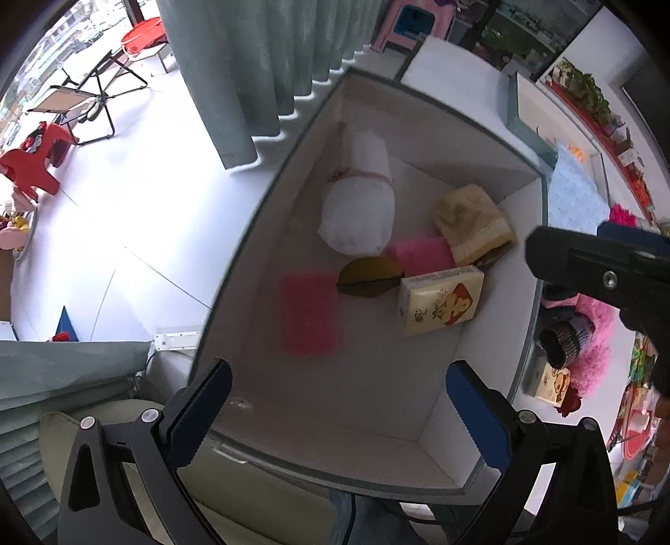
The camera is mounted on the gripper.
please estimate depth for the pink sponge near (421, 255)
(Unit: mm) 213 mm.
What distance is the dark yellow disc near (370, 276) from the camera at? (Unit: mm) 195 mm.
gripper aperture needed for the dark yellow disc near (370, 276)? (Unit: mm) 51 mm.
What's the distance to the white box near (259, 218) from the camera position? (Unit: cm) 13.6 cm.
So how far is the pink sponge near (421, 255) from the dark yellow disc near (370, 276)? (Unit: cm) 5.3 cm.
